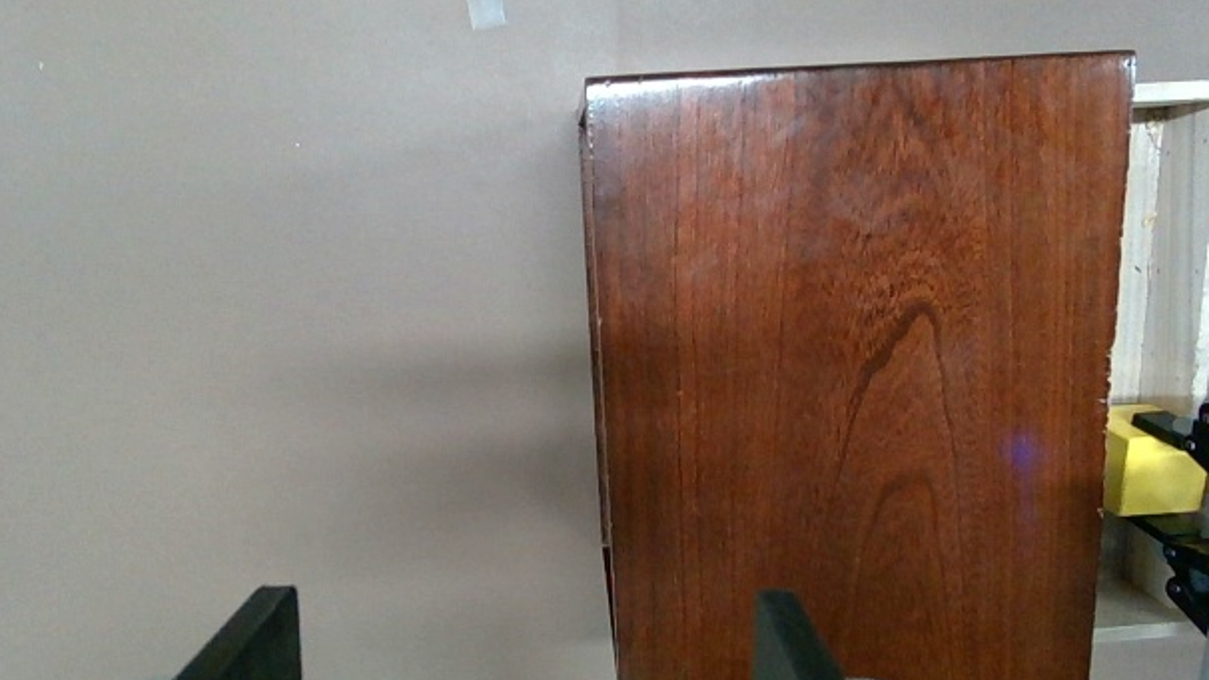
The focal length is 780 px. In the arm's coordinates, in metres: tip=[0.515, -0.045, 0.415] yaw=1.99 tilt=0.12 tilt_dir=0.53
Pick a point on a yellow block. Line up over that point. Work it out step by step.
Yellow block: at (1154, 477)
Spot straight below the gripper: (554, 281)
Error right in the image ≈ 0.314 m
Error up in the image ≈ -0.079 m
Image right, in the arm's axes = (cos(yaw), sin(yaw)) = (cos(1.99), sin(1.99)) = (-0.407, 0.913)
Image up, in the arm's axes = (-sin(yaw), cos(yaw)) = (-0.913, -0.407)
Move = error right · image right + error up · image up = 0.314 · (-0.407, 0.913) + (-0.079) · (-0.913, -0.407) = (-0.056, 0.319) m
Target = tip + move = (0.515, -0.045) + (-0.056, 0.319) = (0.459, 0.274) m
Length of the move = √((-0.056)² + 0.319²) = 0.324 m
Lined up already (within 0.02 m)? 0.324 ≥ 0.02, so no
